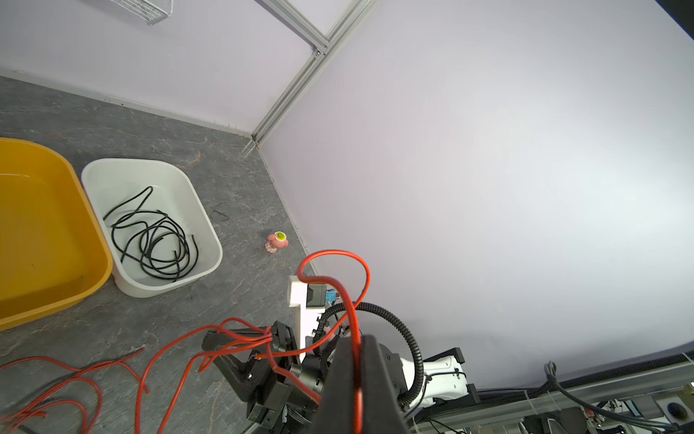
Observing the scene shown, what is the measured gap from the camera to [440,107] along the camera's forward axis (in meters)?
0.634

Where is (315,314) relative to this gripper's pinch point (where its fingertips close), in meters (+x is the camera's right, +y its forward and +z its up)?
(-0.044, 0.212, -0.067)

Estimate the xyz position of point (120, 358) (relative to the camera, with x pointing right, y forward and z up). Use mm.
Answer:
(-345, 363, -201)

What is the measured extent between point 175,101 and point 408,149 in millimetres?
653

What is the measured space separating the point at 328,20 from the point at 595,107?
0.688 metres

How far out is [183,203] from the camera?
0.533m

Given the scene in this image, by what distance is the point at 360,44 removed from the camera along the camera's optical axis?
0.728 meters

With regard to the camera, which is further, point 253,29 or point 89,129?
point 253,29

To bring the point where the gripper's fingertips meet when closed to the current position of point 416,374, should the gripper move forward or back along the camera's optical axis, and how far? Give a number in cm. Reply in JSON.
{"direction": "forward", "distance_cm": 18.3}

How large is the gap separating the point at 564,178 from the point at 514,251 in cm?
17.8

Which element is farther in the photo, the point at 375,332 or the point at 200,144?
the point at 375,332

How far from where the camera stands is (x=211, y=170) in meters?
0.672

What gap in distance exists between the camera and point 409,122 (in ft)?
2.207

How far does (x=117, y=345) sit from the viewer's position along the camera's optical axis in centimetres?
36.8

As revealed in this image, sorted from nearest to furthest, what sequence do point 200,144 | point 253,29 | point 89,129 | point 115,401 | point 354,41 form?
point 115,401
point 89,129
point 253,29
point 200,144
point 354,41

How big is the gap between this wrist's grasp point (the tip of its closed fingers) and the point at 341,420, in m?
0.036

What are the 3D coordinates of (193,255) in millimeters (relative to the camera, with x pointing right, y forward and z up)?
(-334, 513, -82)

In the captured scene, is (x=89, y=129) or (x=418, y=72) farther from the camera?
(x=418, y=72)

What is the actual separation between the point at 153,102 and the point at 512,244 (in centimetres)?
96.3

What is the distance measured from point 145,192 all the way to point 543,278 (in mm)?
881

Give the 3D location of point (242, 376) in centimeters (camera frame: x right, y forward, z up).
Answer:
(-12.5, 27.9, -17.4)

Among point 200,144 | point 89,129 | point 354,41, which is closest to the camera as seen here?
point 89,129

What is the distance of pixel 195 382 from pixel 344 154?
617mm

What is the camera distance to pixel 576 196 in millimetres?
517

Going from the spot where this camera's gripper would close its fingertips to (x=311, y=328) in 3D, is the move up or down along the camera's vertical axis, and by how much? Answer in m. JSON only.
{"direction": "down", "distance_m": 0.086}

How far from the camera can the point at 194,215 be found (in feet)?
1.716

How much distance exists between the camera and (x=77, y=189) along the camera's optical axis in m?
0.372
